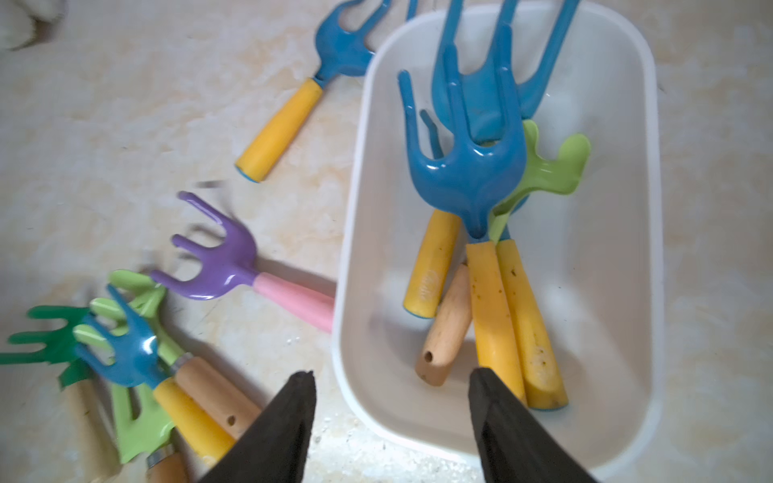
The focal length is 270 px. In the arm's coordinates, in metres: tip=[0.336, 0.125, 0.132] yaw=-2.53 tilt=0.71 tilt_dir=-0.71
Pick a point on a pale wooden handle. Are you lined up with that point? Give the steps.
Pale wooden handle: at (452, 323)
Going straight down, the gripper lands at: (420, 345)
Error right in the picture: about 0.024 m
Error up in the picture: about 0.017 m
Picture right, in the arm's axes = (cos(yaw), sin(yaw)) = (cos(-2.53), sin(-2.53)) = (-0.819, -0.574)
Picture up, in the arm's axes = (-sin(yaw), cos(yaw)) = (0.574, -0.819)
Move = error right * picture right + error up * picture up = 0.024 * (-0.819, -0.574) + 0.017 * (0.574, -0.819) = (-0.010, -0.028) m
Goal = tip + move = (0.336, 0.125) + (-0.010, -0.028) = (0.326, 0.097) m
Length of the move = sqrt((-0.010)^2 + (-0.028)^2) = 0.030 m
Lined up (within 0.02 m)? 0.030 >= 0.02, so no
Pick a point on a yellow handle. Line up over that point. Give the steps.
Yellow handle: at (275, 138)
Going straight down, the gripper lands at: (420, 345)
Error right in the picture: about -0.126 m
Error up in the picture: about 0.164 m
Picture right, in the arm's axes = (cos(yaw), sin(yaw)) = (cos(-2.53), sin(-2.53)) = (-0.819, -0.574)
Picture up, in the arm's axes = (-sin(yaw), cos(yaw)) = (0.574, -0.819)
Move = error right * picture right + error up * picture up = -0.126 * (-0.819, -0.574) + 0.164 * (0.574, -0.819) = (0.197, -0.062) m
Goal = tip + move = (0.336, 0.125) + (0.197, -0.062) = (0.533, 0.063) m
Length of the move = sqrt(0.197^2 + (-0.062)^2) = 0.207 m
Already lined up (within 0.02 m)? 0.207 >= 0.02, so no
